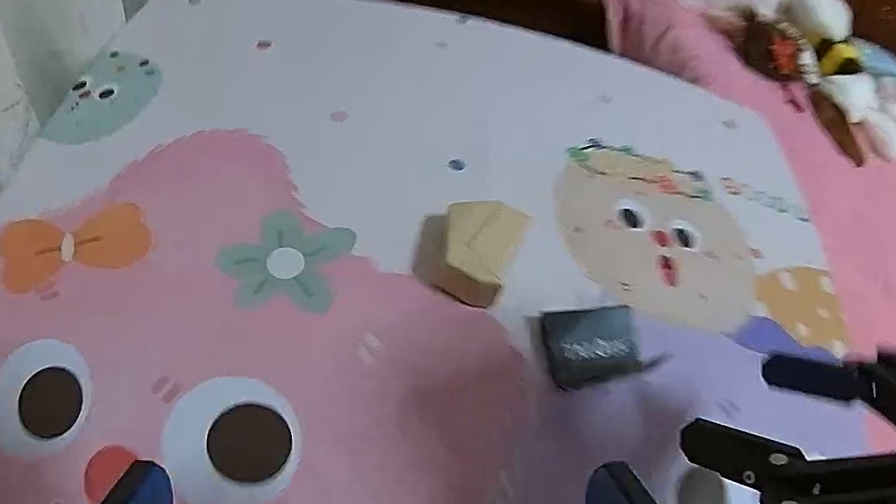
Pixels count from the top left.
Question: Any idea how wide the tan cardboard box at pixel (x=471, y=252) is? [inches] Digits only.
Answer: 1.5

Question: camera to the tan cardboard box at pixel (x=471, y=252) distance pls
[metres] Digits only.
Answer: 0.283

